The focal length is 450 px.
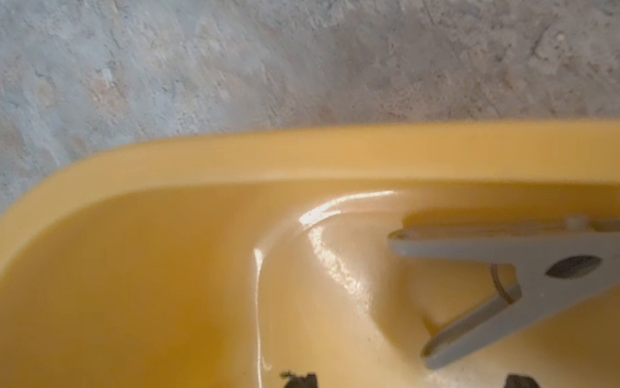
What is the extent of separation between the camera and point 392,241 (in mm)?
111

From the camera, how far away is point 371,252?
0.387 feet

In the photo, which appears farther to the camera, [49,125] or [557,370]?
[49,125]

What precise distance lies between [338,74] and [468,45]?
35mm

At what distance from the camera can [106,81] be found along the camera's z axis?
0.493 feet

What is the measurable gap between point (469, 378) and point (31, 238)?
9.6 cm

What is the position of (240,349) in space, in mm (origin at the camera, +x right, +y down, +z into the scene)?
(-17, 38, 136)

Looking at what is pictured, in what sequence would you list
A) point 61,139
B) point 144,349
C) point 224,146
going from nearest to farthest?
point 224,146
point 144,349
point 61,139

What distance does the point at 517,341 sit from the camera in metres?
0.107

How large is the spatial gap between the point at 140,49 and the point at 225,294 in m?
0.070

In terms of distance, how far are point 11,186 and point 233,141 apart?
0.472 ft

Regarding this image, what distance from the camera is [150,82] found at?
144mm

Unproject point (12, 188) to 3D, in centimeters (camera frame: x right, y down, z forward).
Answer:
(-9.3, -0.4, 17.4)

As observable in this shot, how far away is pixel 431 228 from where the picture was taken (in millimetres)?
109

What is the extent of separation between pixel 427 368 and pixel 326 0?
3.62 inches

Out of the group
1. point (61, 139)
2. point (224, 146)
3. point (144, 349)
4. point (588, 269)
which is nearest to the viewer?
point (224, 146)

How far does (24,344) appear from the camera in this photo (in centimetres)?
9.0

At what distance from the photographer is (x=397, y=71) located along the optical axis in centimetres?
11.2

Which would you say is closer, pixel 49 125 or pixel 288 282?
pixel 288 282

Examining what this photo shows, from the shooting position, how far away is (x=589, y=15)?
9.0 centimetres

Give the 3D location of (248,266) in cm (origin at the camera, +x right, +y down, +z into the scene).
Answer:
(-1.4, 1.7, 13.0)

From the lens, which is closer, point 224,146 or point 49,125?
point 224,146

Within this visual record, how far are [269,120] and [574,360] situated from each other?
0.096 metres
